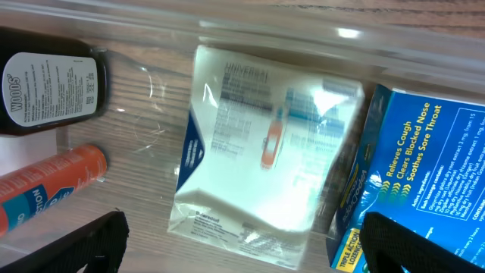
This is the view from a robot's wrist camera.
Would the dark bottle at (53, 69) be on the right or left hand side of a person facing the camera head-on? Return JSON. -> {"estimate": "right"}
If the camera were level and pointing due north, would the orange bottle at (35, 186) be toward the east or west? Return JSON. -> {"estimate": "west"}
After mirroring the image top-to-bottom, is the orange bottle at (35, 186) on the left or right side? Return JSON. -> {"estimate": "left"}
